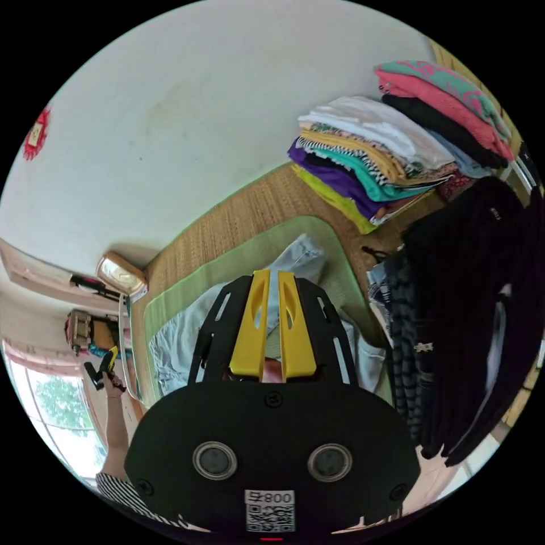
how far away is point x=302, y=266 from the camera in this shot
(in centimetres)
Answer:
43.2 centimetres
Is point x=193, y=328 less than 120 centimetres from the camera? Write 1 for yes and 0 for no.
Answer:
1
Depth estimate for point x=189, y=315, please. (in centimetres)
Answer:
61.9 centimetres
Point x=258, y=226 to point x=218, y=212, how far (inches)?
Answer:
11.2 inches
